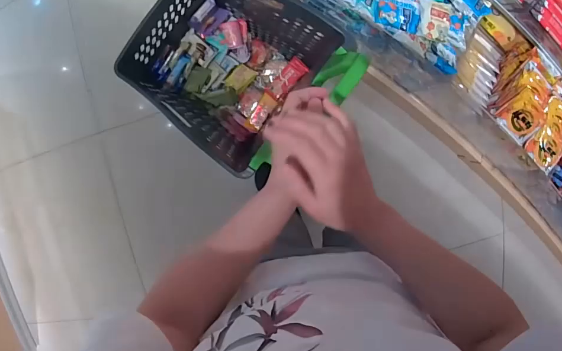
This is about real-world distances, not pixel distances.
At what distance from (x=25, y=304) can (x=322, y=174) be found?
5.767ft

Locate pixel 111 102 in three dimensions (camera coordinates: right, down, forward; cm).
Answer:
(-64.4, -29.6, 128.7)

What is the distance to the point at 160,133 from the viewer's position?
1.35 metres

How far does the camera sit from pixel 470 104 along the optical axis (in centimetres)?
88.7

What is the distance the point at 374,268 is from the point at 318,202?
0.379ft

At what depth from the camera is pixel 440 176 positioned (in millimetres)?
1348

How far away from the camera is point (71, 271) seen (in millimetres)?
1370

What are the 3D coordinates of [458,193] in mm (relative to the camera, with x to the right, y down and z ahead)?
(731, 57, 1354)

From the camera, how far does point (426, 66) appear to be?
2.772 ft

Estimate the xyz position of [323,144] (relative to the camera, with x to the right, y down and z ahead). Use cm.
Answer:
(4.2, -3.0, 35.4)

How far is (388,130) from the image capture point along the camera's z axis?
135.4 cm

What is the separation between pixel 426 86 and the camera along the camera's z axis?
95.8 cm

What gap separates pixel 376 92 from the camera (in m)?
1.32

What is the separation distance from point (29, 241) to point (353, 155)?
1578 millimetres

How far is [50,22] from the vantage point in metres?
1.28
